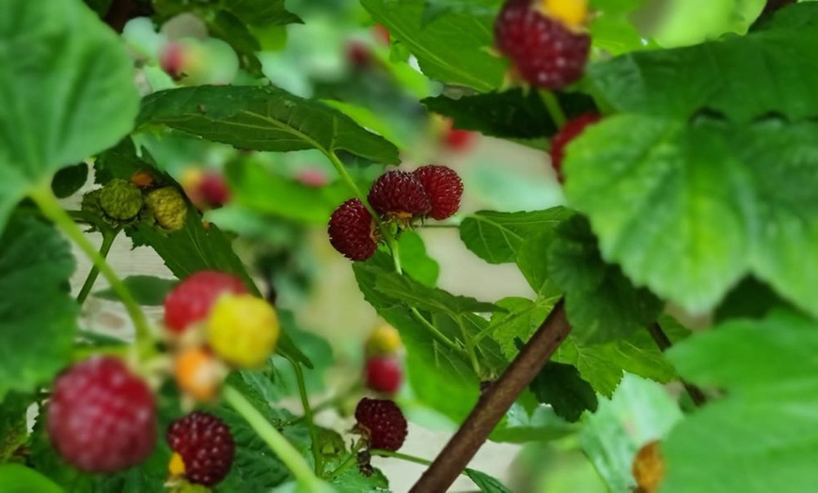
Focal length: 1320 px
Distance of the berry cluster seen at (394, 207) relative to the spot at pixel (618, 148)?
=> ~11.7 centimetres
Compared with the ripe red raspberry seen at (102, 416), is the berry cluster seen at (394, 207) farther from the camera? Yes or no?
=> Yes
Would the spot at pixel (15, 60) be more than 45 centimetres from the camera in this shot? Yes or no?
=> No
